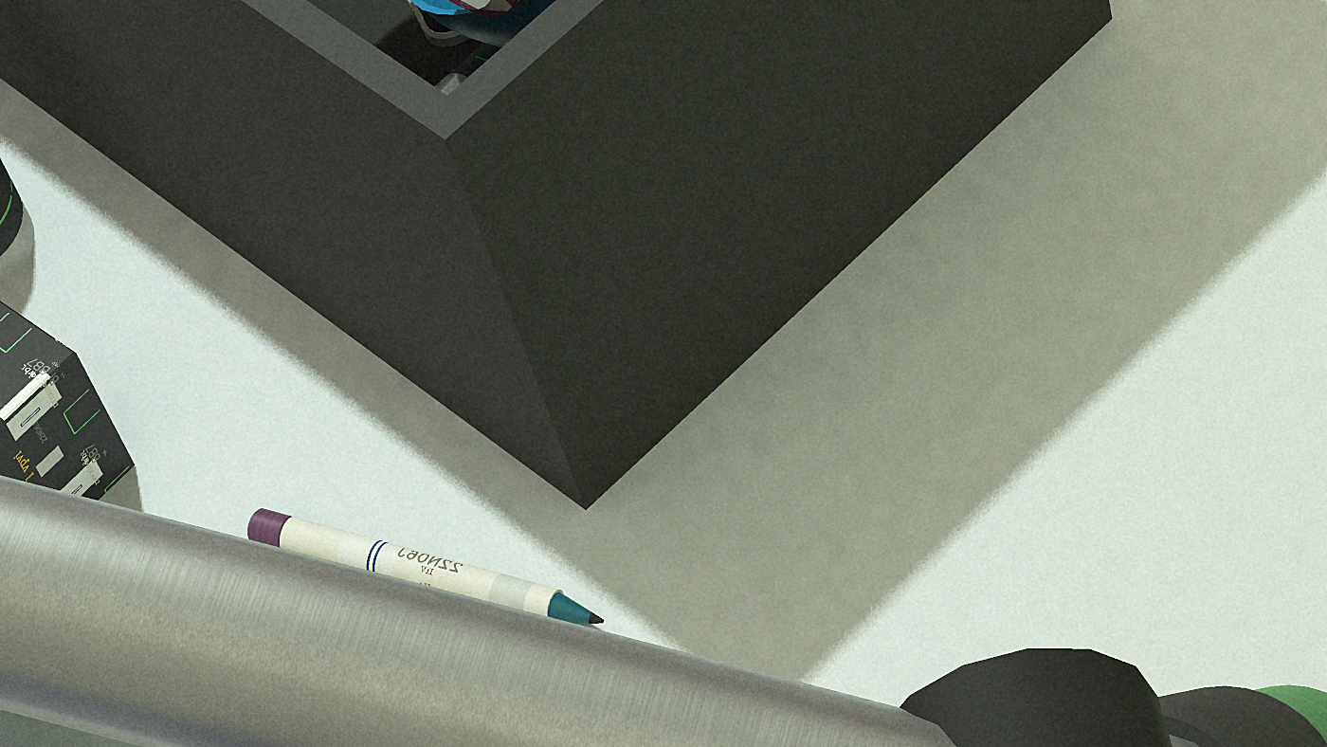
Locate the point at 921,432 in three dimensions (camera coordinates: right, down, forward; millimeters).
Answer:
(97, 22, 1531)

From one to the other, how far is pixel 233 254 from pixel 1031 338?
0.334 metres

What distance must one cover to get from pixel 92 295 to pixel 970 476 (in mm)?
380

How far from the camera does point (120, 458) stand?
5.212ft

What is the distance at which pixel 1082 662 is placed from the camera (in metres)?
1.026

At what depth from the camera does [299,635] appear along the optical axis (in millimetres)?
1014

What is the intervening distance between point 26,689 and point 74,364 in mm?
527

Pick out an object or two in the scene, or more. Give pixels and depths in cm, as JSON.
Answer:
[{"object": "marker", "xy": [413, 566], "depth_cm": 152.4}]

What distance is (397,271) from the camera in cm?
151.0

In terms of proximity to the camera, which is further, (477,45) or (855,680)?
(477,45)

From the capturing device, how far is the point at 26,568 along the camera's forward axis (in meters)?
1.018

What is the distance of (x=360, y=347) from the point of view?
161.1cm

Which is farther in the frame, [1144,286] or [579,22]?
[1144,286]

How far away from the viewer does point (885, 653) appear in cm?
147.5

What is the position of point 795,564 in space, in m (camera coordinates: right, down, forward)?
(0.049, 0.071, 1.506)

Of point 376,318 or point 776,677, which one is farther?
point 376,318

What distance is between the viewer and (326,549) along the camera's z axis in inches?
60.56

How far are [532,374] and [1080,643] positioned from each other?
21.9 centimetres
